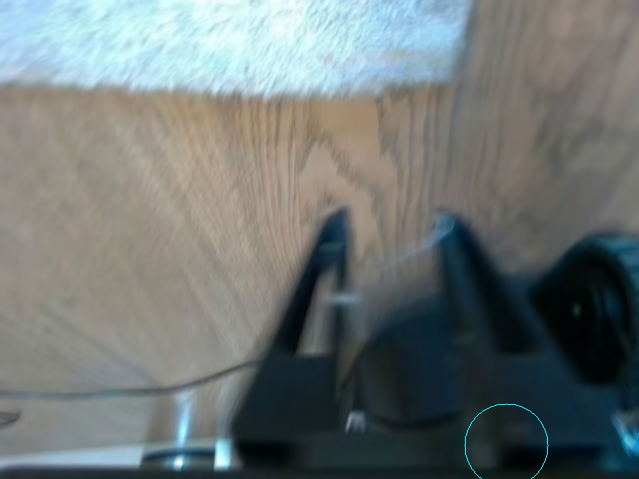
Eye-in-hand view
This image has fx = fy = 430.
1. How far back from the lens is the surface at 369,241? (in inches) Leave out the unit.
20.0
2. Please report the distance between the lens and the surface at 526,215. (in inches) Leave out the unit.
19.0
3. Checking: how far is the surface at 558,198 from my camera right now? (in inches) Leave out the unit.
18.2
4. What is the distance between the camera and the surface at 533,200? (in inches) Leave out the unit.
18.3
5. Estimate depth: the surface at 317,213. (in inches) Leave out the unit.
18.5
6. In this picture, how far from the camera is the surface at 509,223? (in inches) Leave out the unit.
19.5
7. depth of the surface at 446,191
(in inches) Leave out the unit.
17.7
